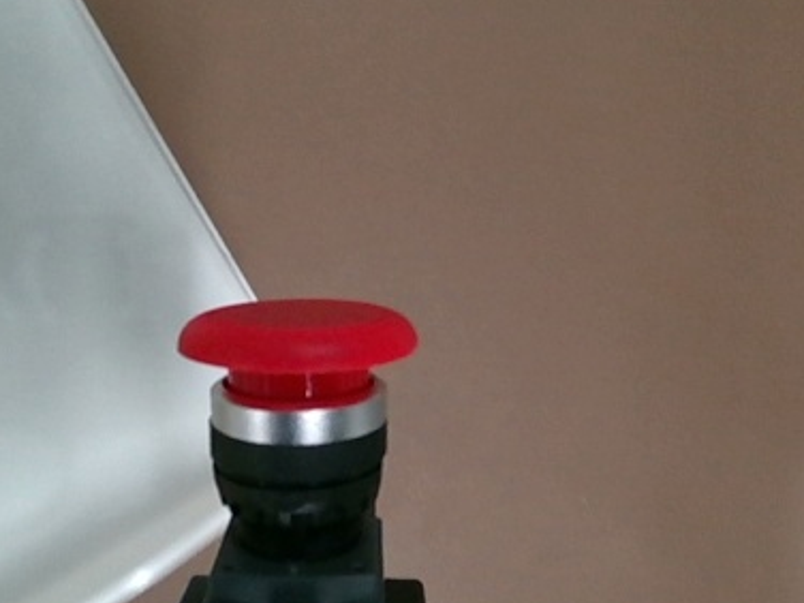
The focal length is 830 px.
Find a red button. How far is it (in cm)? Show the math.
Position in the image: (296, 353)
Endpoints: (182, 353), (409, 353)
Size in pixels = 409 - 182 = 227 px
Actual size ≈ 3.6 cm
Depth = focal length × actual size / size in pixels = 830 × 3.6 / 227 = 13.2 cm
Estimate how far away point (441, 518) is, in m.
0.487
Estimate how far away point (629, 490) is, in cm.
50.5
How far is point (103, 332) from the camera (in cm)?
30.7
